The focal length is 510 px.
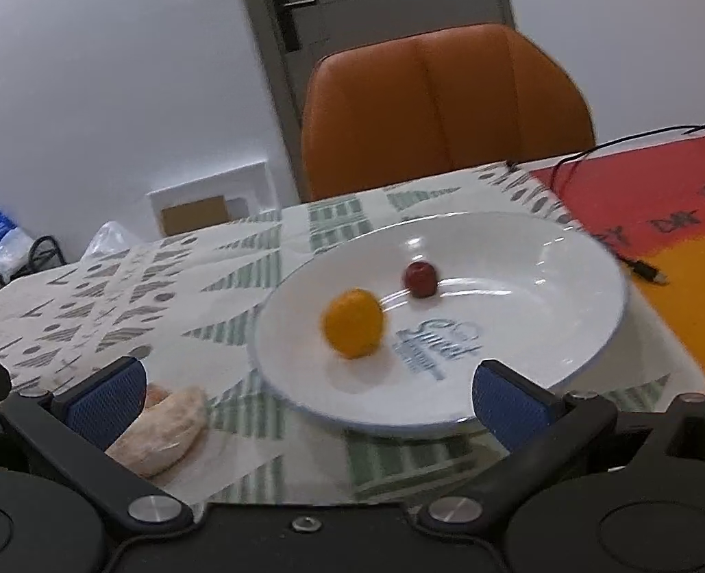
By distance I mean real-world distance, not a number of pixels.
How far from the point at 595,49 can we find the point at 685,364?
3.962 feet

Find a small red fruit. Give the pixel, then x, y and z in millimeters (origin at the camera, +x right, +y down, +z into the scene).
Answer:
[421,277], at (45, -5, 333)

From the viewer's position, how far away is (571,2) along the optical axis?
113.0 cm

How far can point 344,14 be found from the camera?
5.014 ft

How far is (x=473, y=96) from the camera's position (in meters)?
0.787

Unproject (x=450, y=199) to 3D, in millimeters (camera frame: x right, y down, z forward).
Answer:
(96, -83, 485)

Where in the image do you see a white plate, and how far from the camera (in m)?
(532, 327), 0.278 m

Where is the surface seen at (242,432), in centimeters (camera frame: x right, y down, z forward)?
(-5.7, 7.9, 26.2)

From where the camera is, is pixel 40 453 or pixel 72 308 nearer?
pixel 40 453

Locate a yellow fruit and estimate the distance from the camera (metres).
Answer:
[353,324], 0.275 metres

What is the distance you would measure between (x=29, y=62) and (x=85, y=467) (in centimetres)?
203.0

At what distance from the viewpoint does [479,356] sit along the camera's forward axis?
0.898ft

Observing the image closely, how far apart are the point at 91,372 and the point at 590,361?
12.88 inches

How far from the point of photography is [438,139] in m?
0.808

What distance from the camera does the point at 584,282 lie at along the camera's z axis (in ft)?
0.886

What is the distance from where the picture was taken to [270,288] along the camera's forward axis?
15.92 inches

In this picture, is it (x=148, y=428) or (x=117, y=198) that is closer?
(x=148, y=428)

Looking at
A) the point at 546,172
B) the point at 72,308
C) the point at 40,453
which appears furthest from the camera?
the point at 546,172

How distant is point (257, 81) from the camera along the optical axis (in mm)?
1615

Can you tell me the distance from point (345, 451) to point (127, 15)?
1.768 m
